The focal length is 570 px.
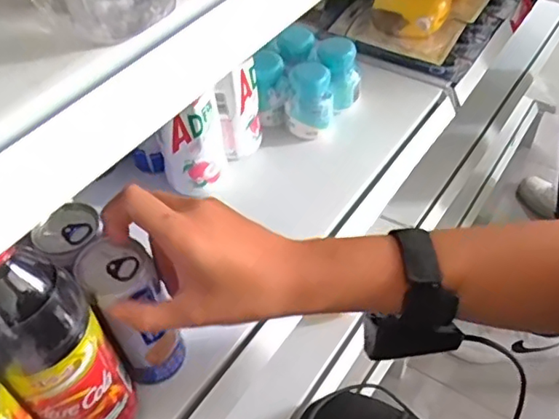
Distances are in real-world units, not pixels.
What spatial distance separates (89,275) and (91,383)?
0.069 meters

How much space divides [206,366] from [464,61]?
0.525m

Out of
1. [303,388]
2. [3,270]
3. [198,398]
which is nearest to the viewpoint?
[3,270]

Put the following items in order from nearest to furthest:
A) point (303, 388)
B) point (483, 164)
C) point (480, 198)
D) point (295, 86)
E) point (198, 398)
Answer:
point (198, 398) → point (295, 86) → point (303, 388) → point (483, 164) → point (480, 198)

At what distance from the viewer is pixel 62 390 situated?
13.71 inches

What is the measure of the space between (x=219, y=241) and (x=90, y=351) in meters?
0.101

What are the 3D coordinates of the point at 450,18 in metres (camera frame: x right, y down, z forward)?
(0.232, -0.258, 0.759)

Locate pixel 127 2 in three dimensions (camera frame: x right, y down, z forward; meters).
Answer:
(-0.063, -0.086, 0.237)

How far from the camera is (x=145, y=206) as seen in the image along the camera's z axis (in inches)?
13.51

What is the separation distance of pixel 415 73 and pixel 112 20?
0.552 m

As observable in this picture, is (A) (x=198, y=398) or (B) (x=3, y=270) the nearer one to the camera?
(B) (x=3, y=270)

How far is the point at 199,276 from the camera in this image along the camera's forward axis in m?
0.355

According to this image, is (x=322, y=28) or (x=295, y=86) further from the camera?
(x=322, y=28)

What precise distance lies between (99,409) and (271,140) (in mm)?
371

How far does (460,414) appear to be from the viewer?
3.787 ft

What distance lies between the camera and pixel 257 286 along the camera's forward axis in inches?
14.31

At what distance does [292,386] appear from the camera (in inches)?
29.48

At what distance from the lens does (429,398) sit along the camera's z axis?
1.178 m

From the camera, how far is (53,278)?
33.0 cm

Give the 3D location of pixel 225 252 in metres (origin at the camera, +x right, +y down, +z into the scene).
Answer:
(-0.034, 0.027, 0.356)

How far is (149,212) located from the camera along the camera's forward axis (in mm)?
343

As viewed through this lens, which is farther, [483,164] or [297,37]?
[483,164]

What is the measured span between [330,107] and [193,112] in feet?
0.598
